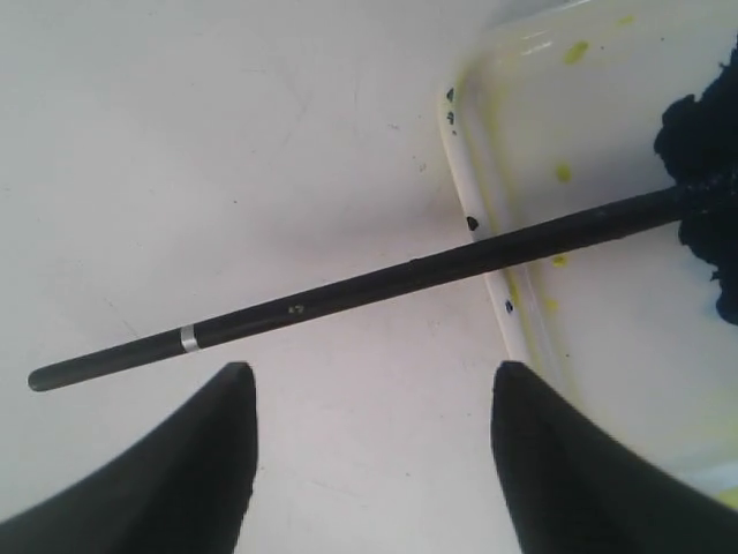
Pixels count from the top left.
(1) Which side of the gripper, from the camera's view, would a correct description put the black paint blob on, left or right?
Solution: right
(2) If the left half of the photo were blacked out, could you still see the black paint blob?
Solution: yes
